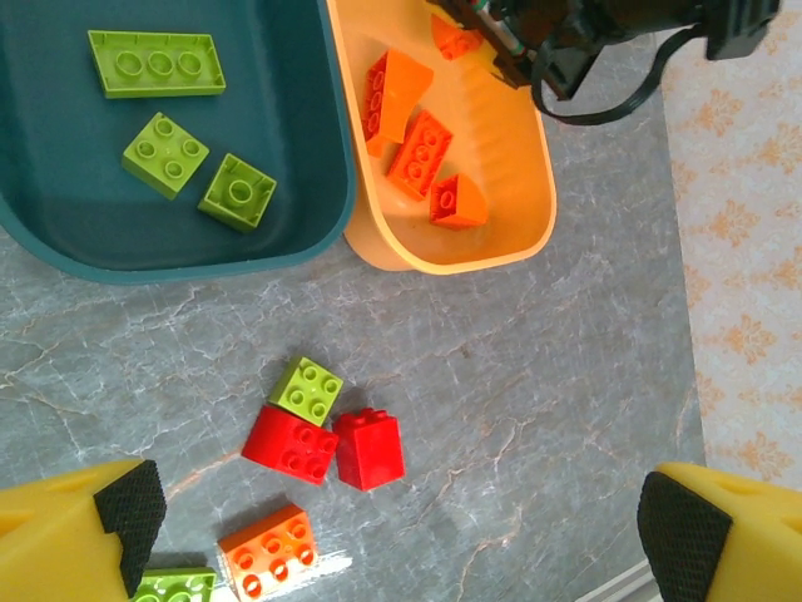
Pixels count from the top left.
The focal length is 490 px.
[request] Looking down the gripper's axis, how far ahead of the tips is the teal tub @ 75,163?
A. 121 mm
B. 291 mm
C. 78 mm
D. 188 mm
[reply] D
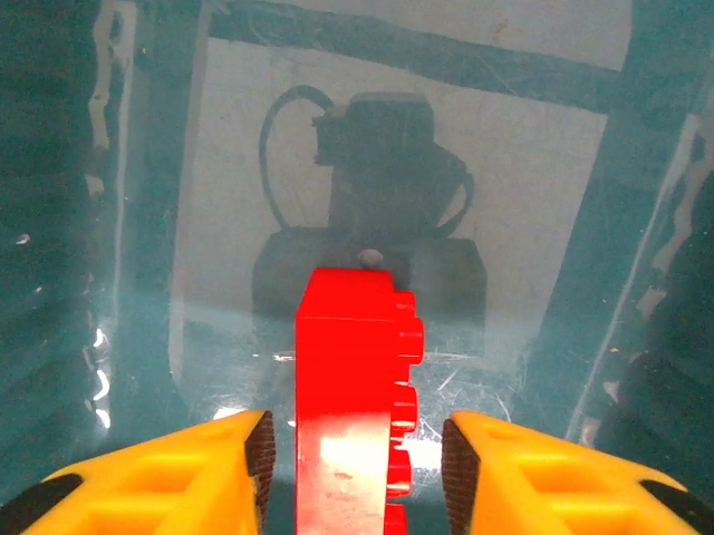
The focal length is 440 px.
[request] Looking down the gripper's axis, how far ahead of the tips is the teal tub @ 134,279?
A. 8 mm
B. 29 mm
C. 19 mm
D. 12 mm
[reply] B
